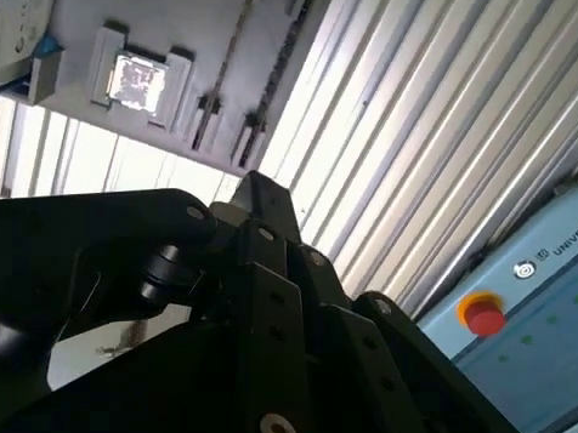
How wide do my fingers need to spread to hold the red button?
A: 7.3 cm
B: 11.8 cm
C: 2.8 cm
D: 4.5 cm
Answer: C
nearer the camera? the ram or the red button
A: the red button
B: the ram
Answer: B
